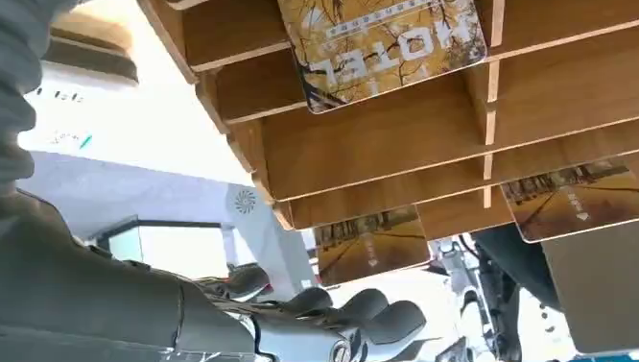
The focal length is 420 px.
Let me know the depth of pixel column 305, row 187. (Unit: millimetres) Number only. 188
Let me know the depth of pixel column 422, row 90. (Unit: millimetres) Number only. 190
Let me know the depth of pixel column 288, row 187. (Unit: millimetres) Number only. 190
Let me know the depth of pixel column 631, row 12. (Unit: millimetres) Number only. 130
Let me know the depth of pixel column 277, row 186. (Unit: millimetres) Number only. 191
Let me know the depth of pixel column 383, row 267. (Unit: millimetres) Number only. 196
